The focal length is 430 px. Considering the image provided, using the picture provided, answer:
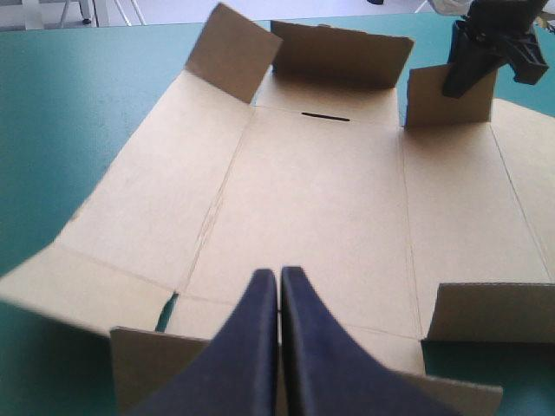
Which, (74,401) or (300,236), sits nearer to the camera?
(74,401)

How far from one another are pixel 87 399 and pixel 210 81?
0.328 meters

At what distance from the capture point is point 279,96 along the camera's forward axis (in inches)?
20.13

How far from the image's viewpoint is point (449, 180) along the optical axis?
41.4 centimetres

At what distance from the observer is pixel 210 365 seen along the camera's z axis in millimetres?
73

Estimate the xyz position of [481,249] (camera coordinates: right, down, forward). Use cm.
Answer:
(17.0, 5.1, 35.5)

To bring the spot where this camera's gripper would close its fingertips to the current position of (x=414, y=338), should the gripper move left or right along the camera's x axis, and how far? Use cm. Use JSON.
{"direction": "right", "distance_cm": 9.7}

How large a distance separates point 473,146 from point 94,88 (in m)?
0.450

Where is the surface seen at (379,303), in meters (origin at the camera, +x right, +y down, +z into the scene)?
(0.078, 0.087, 0.319)

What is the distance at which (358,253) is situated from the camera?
351 millimetres

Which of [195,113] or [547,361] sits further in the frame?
[195,113]

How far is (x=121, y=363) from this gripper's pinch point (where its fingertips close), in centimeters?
10.9

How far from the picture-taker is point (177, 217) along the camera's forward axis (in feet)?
1.163

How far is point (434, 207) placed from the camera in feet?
1.278

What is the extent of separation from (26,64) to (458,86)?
0.536m

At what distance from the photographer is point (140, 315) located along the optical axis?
0.285m

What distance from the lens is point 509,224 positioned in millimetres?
371

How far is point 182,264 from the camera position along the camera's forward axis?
0.328 metres

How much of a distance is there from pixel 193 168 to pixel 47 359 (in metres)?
0.187

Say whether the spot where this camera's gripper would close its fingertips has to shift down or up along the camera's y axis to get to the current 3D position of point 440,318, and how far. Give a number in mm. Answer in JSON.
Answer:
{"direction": "down", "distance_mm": 55}

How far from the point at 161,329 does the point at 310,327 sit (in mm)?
236

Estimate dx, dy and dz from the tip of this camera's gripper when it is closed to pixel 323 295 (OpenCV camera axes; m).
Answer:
(0.035, 0.050, 0.200)

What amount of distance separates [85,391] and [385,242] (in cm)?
24.2

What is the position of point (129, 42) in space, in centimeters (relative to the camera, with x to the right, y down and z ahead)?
(-21.9, -22.0, 65.6)

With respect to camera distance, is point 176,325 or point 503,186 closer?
point 176,325
